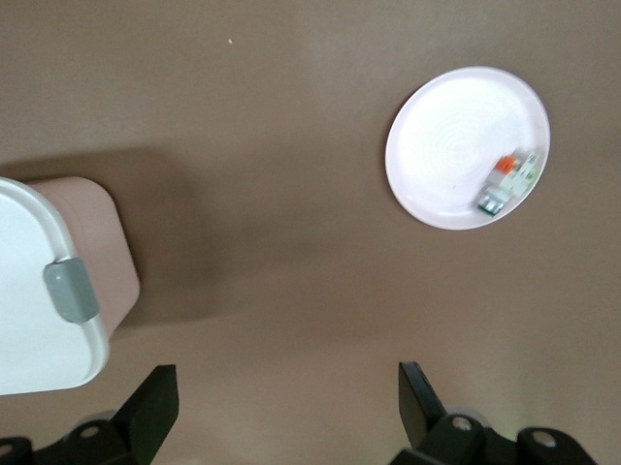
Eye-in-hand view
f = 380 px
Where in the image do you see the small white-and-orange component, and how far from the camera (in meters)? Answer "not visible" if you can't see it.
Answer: (506,180), 0.422 m
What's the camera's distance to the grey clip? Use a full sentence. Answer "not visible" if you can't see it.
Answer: The camera depth at the grey clip is 0.359 m.
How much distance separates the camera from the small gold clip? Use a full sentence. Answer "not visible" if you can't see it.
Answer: not visible
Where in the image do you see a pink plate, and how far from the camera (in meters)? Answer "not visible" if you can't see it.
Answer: (455,127), 0.438 m
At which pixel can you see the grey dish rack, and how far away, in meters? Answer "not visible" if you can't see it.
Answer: not visible
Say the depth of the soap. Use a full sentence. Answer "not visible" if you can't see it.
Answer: not visible
